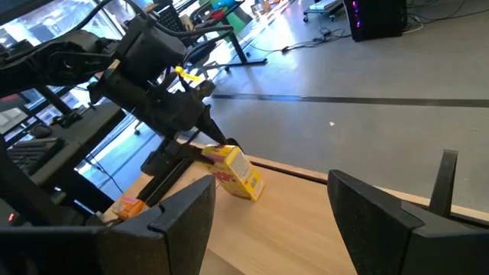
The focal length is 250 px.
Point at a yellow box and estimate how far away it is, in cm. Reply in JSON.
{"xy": [233, 170], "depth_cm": 43.1}
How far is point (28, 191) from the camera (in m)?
0.464
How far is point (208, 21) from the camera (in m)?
2.697
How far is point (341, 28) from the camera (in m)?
3.096
